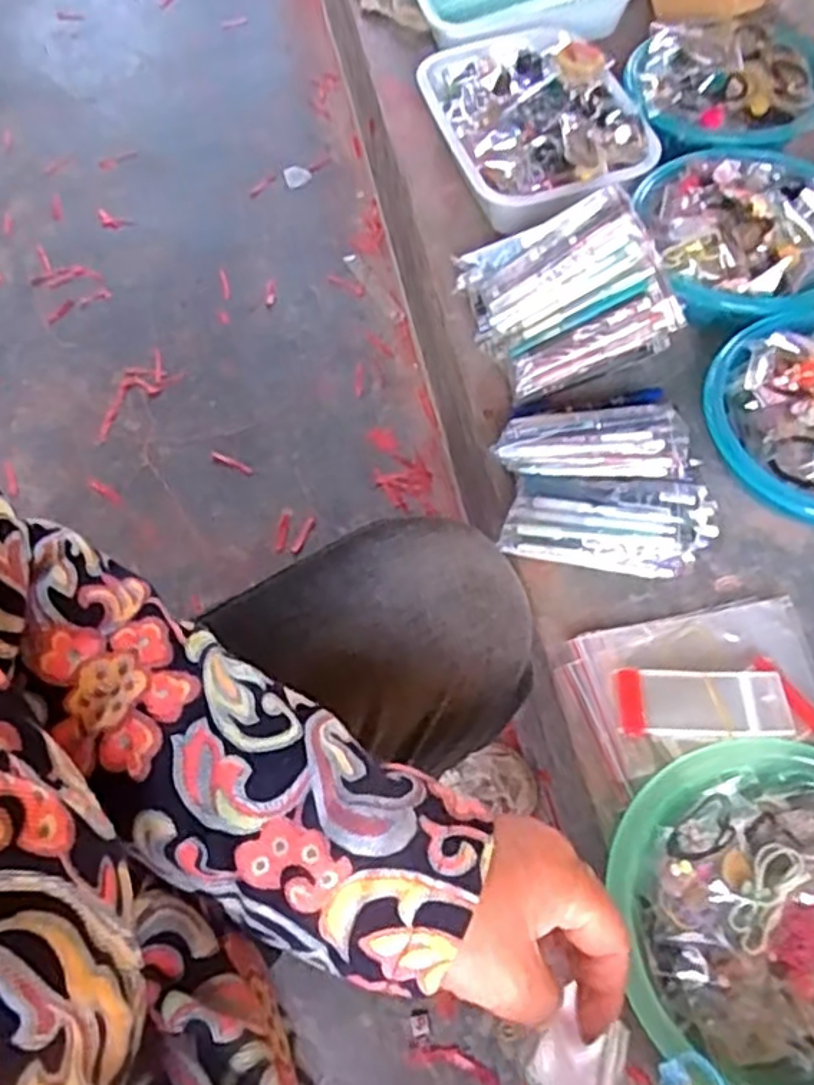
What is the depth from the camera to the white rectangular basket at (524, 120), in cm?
91.0
